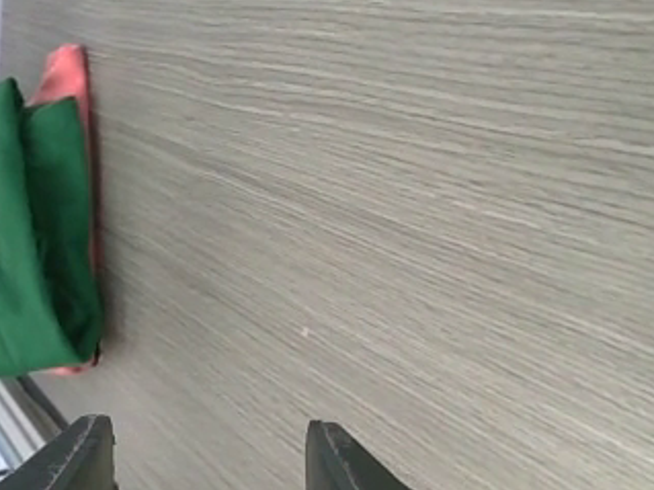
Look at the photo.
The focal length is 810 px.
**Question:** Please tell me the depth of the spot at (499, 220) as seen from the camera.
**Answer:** In camera coordinates, the spot at (499, 220) has a depth of 28.1 centimetres.

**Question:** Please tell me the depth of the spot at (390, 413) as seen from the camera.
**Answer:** In camera coordinates, the spot at (390, 413) has a depth of 31.9 centimetres.

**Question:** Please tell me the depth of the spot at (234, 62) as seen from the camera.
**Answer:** In camera coordinates, the spot at (234, 62) has a depth of 40.2 centimetres.

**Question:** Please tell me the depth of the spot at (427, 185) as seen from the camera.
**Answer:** In camera coordinates, the spot at (427, 185) has a depth of 30.6 centimetres.

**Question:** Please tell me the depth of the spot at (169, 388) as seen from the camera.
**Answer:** In camera coordinates, the spot at (169, 388) has a depth of 45.7 centimetres.

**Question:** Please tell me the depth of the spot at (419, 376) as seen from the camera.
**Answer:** In camera coordinates, the spot at (419, 376) has a depth of 30.8 centimetres.

